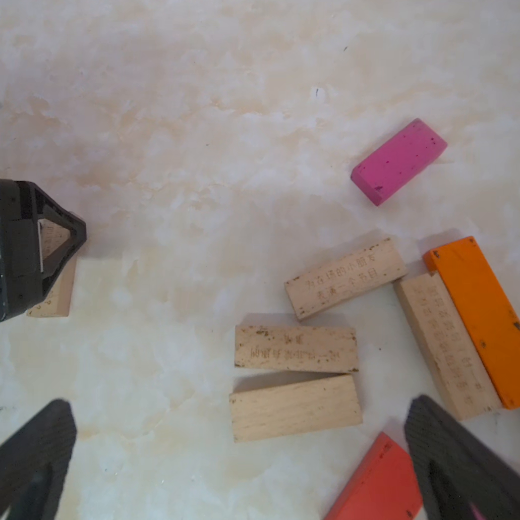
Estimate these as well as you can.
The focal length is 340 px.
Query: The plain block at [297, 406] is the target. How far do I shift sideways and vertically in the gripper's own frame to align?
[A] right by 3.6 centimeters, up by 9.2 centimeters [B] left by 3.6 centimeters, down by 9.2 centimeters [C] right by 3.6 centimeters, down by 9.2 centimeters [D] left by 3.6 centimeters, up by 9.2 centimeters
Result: [C] right by 3.6 centimeters, down by 9.2 centimeters
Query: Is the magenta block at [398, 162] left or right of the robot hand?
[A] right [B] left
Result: [A] right
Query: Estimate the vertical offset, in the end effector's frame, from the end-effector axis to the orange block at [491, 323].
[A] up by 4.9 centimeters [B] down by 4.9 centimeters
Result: [B] down by 4.9 centimeters
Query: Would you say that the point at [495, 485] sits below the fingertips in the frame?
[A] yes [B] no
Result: [A] yes
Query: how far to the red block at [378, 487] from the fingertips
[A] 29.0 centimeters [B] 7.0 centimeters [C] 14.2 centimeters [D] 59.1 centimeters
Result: [C] 14.2 centimeters
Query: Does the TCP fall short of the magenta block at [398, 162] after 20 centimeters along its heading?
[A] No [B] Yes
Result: [A] No
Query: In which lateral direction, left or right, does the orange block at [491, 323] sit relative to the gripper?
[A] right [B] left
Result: [A] right
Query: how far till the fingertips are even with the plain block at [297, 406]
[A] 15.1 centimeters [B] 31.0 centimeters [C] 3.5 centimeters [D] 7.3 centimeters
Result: [D] 7.3 centimeters
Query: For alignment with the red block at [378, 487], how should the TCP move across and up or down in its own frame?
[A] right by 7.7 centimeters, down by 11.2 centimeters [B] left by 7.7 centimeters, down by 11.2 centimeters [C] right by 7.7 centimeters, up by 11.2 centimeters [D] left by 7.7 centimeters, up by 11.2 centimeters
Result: [A] right by 7.7 centimeters, down by 11.2 centimeters
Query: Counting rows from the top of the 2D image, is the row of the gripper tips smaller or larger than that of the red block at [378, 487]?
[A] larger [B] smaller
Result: [B] smaller
